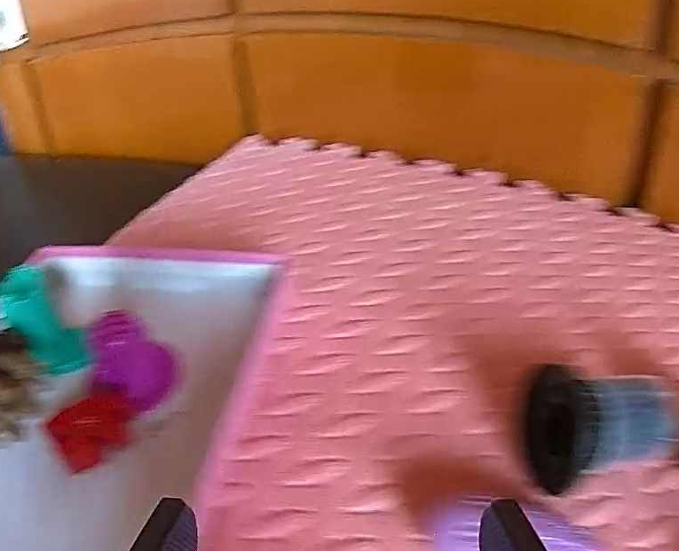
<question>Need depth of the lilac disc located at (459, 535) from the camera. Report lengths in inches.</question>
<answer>7.1 inches from the camera.</answer>
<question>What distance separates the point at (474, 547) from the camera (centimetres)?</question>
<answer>The point at (474, 547) sits about 17.6 centimetres away.</answer>
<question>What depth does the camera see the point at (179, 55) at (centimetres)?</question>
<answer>The point at (179, 55) sits about 54.1 centimetres away.</answer>
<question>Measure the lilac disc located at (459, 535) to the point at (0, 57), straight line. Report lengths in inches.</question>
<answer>Somewhere around 35.9 inches.</answer>
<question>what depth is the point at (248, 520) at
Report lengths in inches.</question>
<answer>The depth is 8.5 inches.</answer>
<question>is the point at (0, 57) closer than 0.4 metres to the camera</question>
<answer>no</answer>
